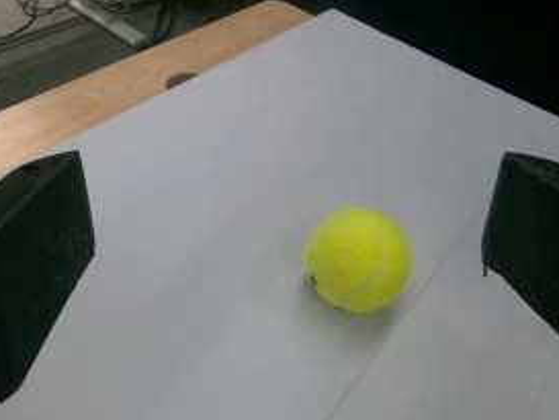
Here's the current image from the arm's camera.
Query: Which is closer: the ball near (359, 259), the point at (459, 312)?
Result: The ball near (359, 259).
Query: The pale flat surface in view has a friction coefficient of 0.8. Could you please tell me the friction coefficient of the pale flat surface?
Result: The friction coefficient of the pale flat surface is 0.8.
Query: In this picture, how far from the camera is the point at (424, 359)?
Result: About 29.0 centimeters.
Query: distance camera the point at (191, 273)
Result: About 30.5 centimeters.
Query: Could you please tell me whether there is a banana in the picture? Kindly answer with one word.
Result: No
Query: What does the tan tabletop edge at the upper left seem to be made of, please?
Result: It seems to be made of wood.
Query: Which object has the greater depth, the point at (97, 375) or the point at (146, 183)?
Result: The point at (146, 183).
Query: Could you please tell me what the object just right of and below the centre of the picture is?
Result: It is a tennis ball.
